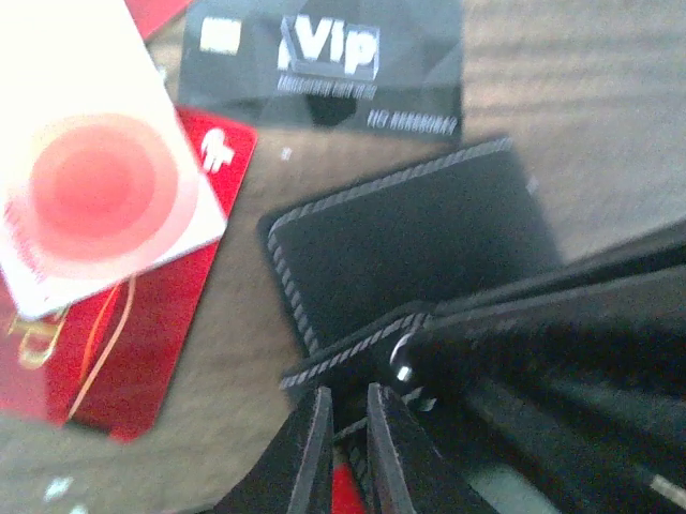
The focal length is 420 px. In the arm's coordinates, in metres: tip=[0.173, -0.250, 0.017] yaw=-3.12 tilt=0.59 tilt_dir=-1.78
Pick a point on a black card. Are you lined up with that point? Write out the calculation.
Black card: pixel (351, 64)
Going straight down, the gripper lands at: (345, 407)
Gap right in the image ≈ 0.003 m
Gap up in the image ≈ 0.097 m
Image right, in the arm's axes = (cos(yaw), sin(yaw)) = (cos(-3.12), sin(-3.12)) = (-1.000, -0.022)
Image up, in the arm's axes = (-sin(yaw), cos(yaw)) = (0.022, -1.000)
Move = gap right * image right + gap up * image up = 0.003 * (-1.000, -0.022) + 0.097 * (0.022, -1.000) = (-0.001, -0.097) m
New position = tip + move = (0.173, -0.250) + (-0.001, -0.097) = (0.172, -0.347) m
Length of the move = sqrt((-0.001)^2 + (-0.097)^2) = 0.097 m
Lined up (within 0.02 m)? 0.097 >= 0.02, so no
